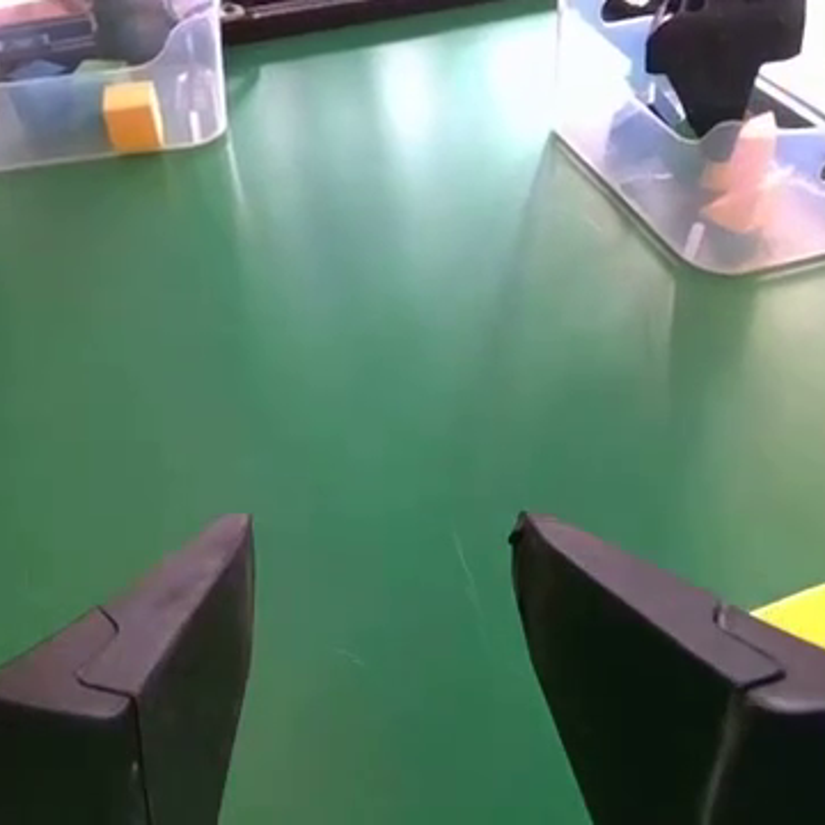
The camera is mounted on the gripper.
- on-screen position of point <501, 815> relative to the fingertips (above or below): below
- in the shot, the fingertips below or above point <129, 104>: below
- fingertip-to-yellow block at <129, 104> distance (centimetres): 43.9
